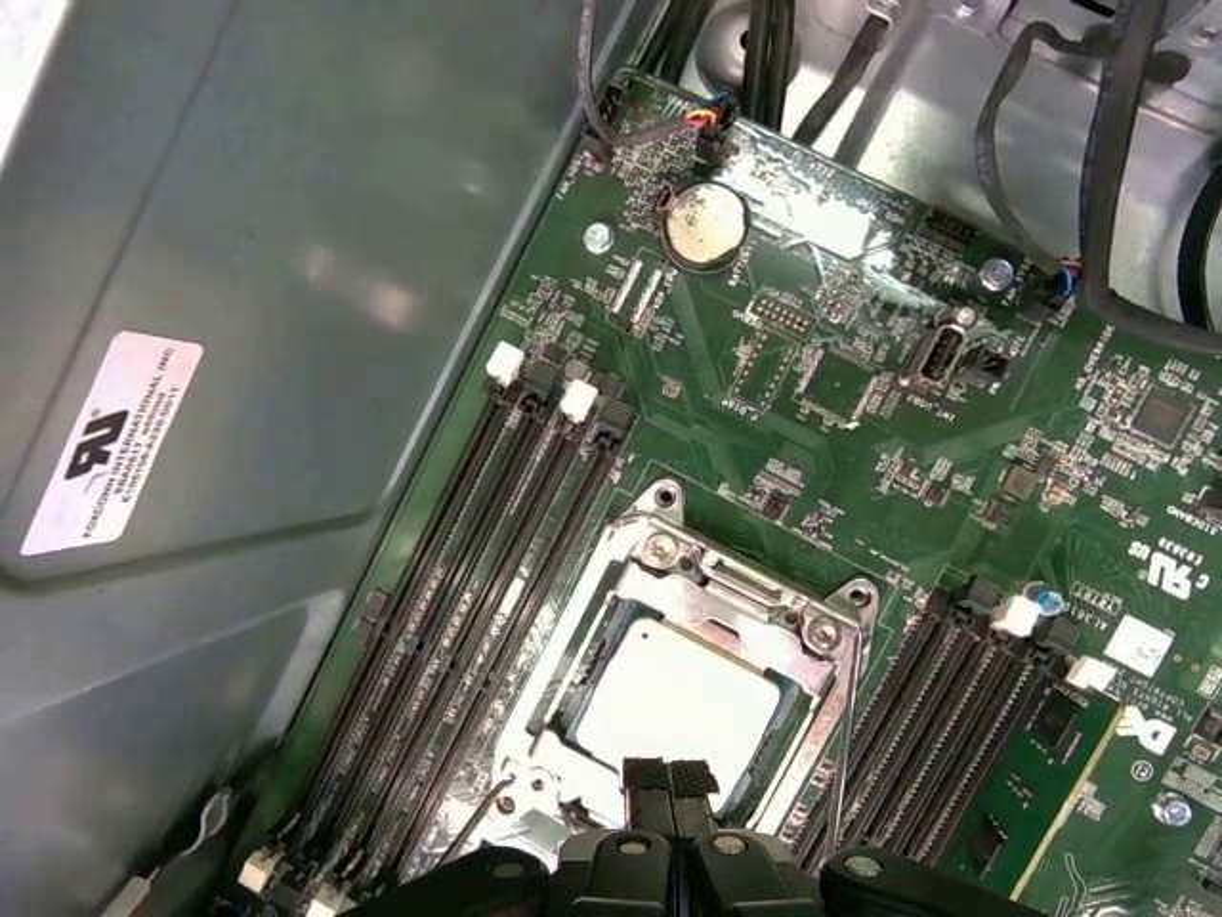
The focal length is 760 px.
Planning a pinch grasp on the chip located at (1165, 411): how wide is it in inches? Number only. 0.5
